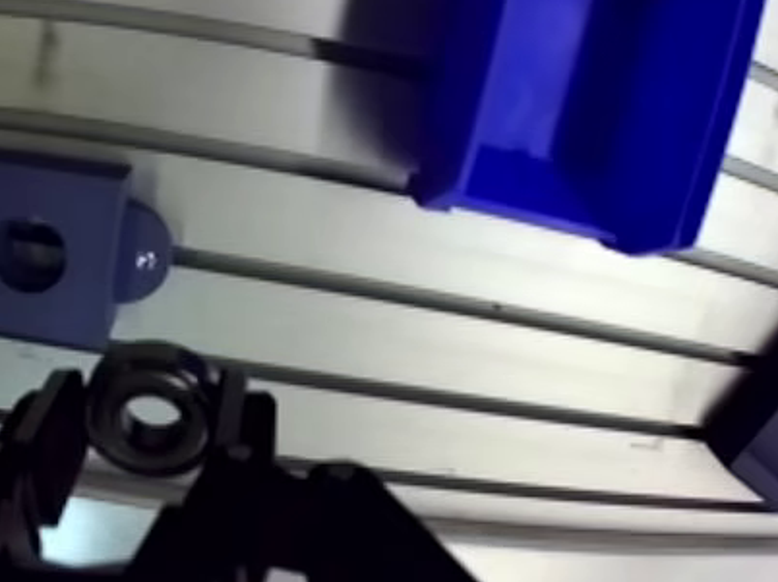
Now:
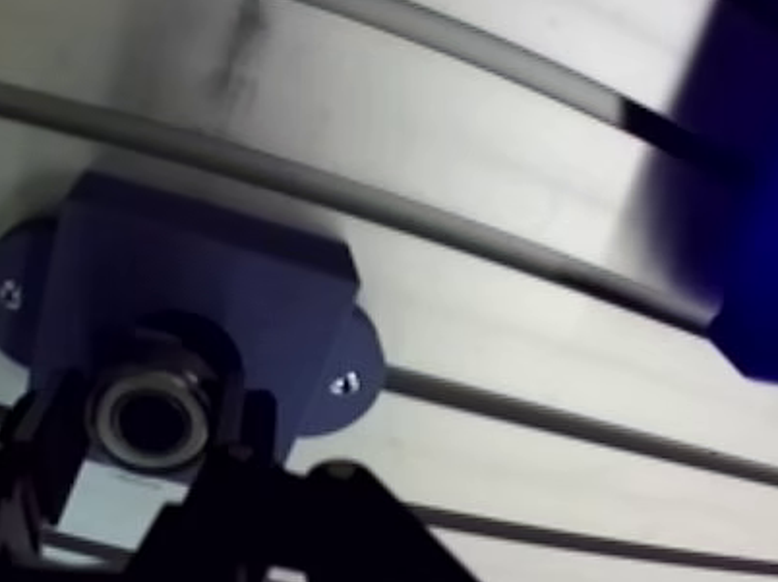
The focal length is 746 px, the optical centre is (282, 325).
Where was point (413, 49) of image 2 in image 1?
[150, 35]
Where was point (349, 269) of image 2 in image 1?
[123, 176]
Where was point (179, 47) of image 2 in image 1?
[13, 61]
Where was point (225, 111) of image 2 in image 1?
[45, 95]
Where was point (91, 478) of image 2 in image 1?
[6, 359]
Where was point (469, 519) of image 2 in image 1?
[287, 374]
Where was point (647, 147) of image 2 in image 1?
[332, 66]
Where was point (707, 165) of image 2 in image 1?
[396, 70]
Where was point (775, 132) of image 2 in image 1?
[444, 34]
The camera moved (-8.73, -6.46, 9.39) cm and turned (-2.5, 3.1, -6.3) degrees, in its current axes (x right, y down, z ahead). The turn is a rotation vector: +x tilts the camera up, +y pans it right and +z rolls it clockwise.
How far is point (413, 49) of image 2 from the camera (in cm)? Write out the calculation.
Same point in image 1: (150, 35)
Lens distortion: too large to triangulate
Depth ≈ 17.7 cm
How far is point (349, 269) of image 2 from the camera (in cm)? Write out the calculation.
Same point in image 1: (123, 176)
Lens distortion: small
Corrected for the turn = (123, 176) rotated by (2.5, -3.1, 6.3) degrees = (98, 121)
Shift in x = 98 − 349 = -251 px
Pixels from centre = 98 − 282 = -184 px
Depth = (focal length × move right − pixels from centre × move ahead) ÷ shift = (746 × (-8.73) − (-184) × 9.39) ÷ (-251) = (-6512.58 − (-1727.76)) ÷ (-251) = -4784.82 ÷ (-251) = 19.1 cm
